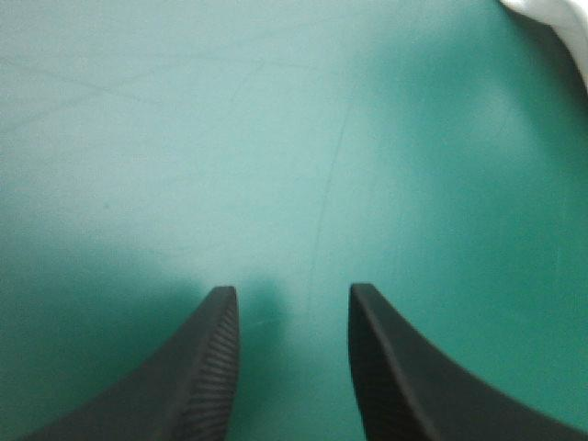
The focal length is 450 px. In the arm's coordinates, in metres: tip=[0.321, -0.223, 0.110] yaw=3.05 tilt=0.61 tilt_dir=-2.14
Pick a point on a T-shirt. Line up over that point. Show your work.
T-shirt: pixel (560, 18)
Where the gripper would land: (265, 309)
Error right in the picture ≈ 0.131 m
Error up in the picture ≈ 0.118 m
Picture right, in the arm's axes = (cos(yaw), sin(yaw)) = (cos(3.05), sin(3.05)) = (-0.996, 0.091)
Picture up, in the arm's axes = (-sin(yaw), cos(yaw)) = (-0.091, -0.996)
Move = error right × picture right + error up × picture up = 0.131 × (-0.996, 0.091) + 0.118 × (-0.091, -0.996) = (-0.141, -0.106) m
Target = tip + move = (0.321, -0.223) + (-0.141, -0.106) = (0.180, -0.329) m
Length of the move = √((-0.141)² + (-0.106)²) = 0.176 m
Lined up already (within 0.02 m)? 0.176 ≥ 0.02, so no
